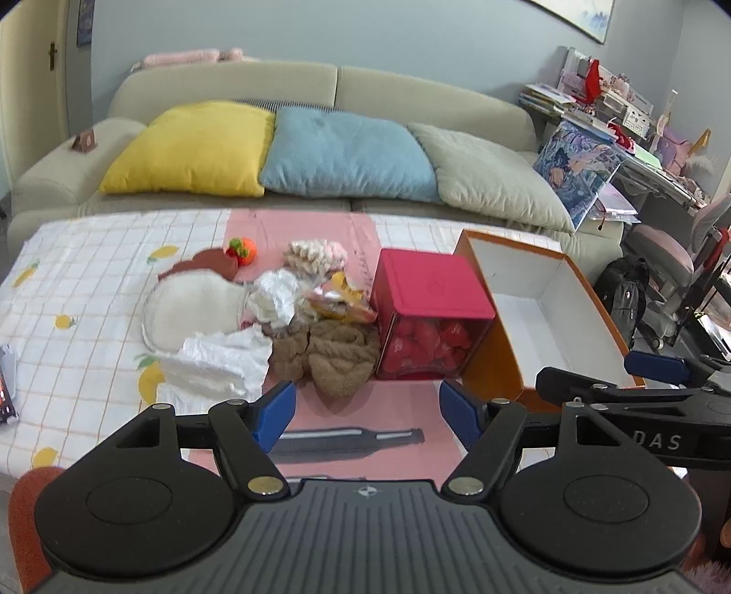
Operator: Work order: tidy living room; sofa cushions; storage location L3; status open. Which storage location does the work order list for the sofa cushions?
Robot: L3
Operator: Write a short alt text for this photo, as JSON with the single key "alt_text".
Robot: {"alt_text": "A robot gripper facing a pile of soft items and boxes on a pink mat, with a cushioned sofa behind"}
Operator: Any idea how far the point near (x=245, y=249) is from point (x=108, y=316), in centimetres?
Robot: 24.1
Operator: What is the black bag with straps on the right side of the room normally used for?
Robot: Carrying belongings on the back
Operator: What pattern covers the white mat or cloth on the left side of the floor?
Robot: A grid with yellow fruit shapes
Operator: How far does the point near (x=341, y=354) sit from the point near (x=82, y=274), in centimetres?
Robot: 48.5
